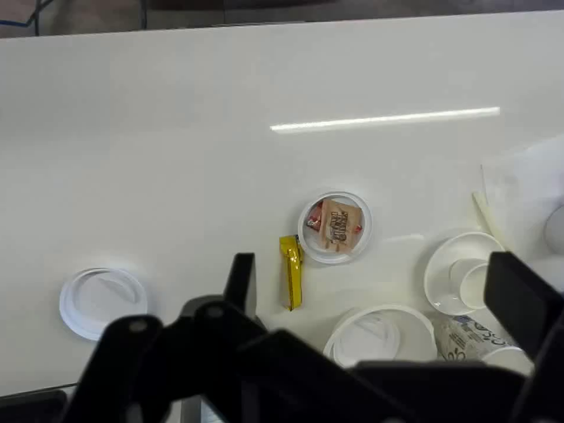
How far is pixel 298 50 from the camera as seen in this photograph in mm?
467

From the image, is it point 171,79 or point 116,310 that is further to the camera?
point 116,310

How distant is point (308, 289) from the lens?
55.0 cm

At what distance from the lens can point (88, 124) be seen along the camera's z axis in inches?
17.91

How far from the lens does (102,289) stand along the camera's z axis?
0.505 meters

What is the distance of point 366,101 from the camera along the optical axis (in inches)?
19.46

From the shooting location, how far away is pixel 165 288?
1.703 ft

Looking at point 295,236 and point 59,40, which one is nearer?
point 59,40

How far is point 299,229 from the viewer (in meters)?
0.519

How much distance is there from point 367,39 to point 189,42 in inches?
7.58

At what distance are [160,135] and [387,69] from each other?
264 mm

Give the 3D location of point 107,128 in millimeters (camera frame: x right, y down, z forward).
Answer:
(-184, -87, 459)

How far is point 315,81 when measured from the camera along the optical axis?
0.479 metres

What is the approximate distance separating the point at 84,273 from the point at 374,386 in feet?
1.566

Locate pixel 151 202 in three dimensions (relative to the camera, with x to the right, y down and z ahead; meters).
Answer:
(-0.147, -0.010, 0.488)

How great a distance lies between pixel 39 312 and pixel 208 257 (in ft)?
0.665

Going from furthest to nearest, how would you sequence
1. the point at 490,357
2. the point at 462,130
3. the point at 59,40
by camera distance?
the point at 462,130 > the point at 490,357 > the point at 59,40
